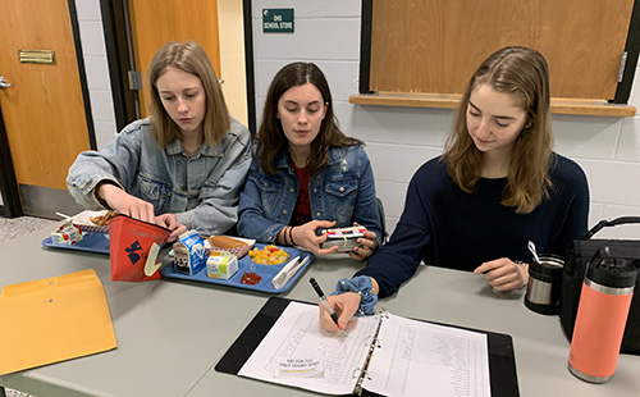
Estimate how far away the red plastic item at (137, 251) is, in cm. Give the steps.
Endpoints: (125, 215), (125, 282)
Real span: about 15.8 cm
Span in pixels = 282 - 215 = 67 px
Focal length: about 440 px
Distance from the camera = focal length * real span / span in pixels = 440 * 15.8 / 67 = 103.8 cm
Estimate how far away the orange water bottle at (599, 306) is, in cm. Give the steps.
Endpoints: (609, 247), (580, 379)
Real span: about 22.4 cm
Span in pixels = sqrt((609 - 580)^2 + (379 - 247)^2) = 135 px
Distance from the camera = focal length * real span / span in pixels = 440 * 22.4 / 135 = 73.0 cm
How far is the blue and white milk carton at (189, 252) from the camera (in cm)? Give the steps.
Endpoints: (191, 230), (191, 275)
Real span: about 11.5 cm
Span in pixels = 275 - 230 = 45 px
Distance from the camera = focal length * real span / span in pixels = 440 * 11.5 / 45 = 112.4 cm
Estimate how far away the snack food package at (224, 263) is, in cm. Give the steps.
Endpoints: (205, 265), (238, 265)
Real span: about 8.0 cm
Span in pixels = 238 - 205 = 33 px
Distance from the camera = focal length * real span / span in pixels = 440 * 8.0 / 33 = 106.7 cm
